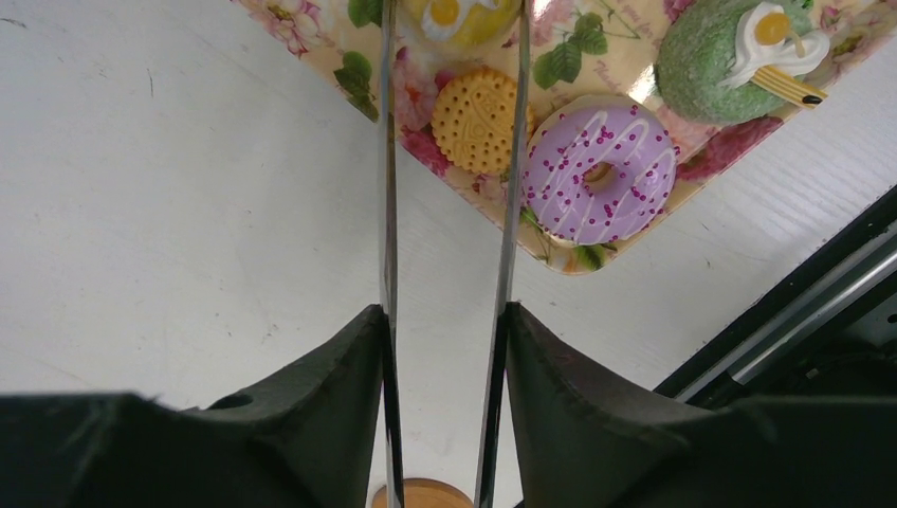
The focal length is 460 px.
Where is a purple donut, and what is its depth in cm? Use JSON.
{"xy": [602, 129], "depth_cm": 18.9}
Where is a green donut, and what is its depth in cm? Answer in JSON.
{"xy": [696, 57], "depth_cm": 18.1}
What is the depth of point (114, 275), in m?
0.297
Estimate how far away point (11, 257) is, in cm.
29.7
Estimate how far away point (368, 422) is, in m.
0.117
